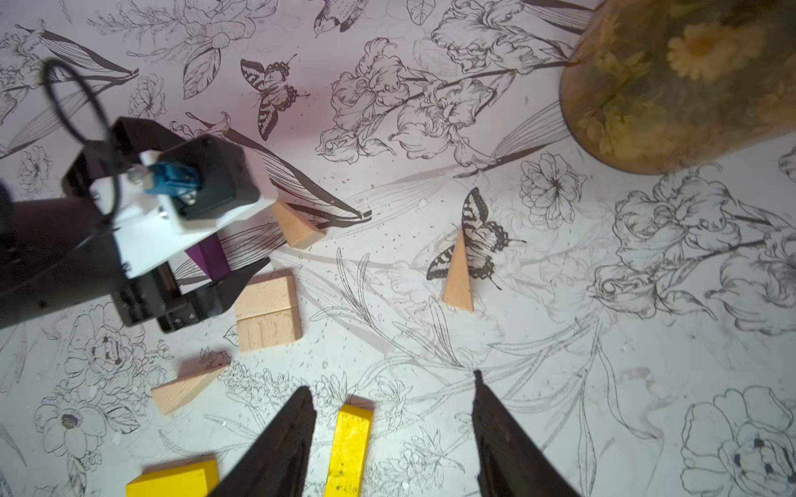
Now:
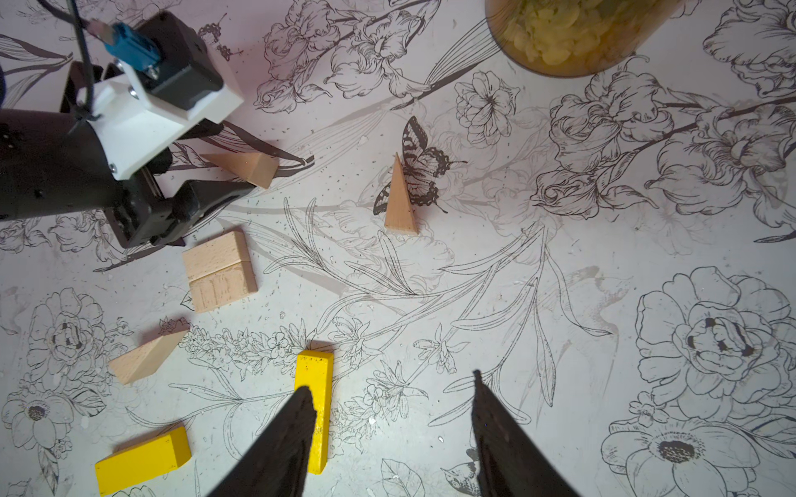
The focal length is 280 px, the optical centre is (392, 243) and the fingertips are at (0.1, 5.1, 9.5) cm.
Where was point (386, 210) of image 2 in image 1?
[443, 278]
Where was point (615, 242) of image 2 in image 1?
[669, 347]
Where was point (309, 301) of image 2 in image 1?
[353, 355]
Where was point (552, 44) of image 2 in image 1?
[627, 142]
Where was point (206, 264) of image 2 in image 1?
[256, 306]
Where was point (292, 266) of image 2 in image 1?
[339, 318]
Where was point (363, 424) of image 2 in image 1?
[396, 487]
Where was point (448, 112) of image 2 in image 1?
[512, 189]
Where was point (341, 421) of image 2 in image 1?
[374, 480]
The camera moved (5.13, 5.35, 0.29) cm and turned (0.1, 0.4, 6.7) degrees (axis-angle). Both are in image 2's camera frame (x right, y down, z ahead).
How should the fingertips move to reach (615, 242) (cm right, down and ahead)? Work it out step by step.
In image 1: (669, 347)
Lens distortion: small, but non-square pixels can throw off triangulation
Depth by eye ≈ 22.6 cm
Right of the camera = (x - centre x) * depth / focal length = (615 - 392) * 22.6 / 280 = 18.0 cm
Down from the camera = (y - centre y) * depth / focal length = (242 - 243) * 22.6 / 280 = -0.1 cm
From the fingertips = (right, down, depth) - fingertips = (18.0, -0.1, 22.6) - (0.1, 5.1, 9.5) = (17.9, -5.2, 13.1) cm
Between the fingers? no
